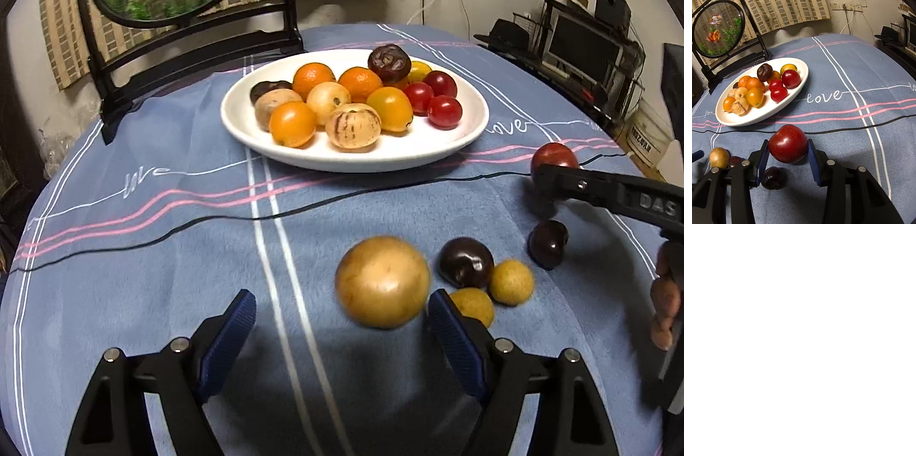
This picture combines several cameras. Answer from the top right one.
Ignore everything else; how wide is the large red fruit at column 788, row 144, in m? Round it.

0.04m.

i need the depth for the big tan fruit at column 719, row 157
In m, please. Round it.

0.15m.

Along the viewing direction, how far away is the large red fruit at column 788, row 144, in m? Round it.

0.10m.

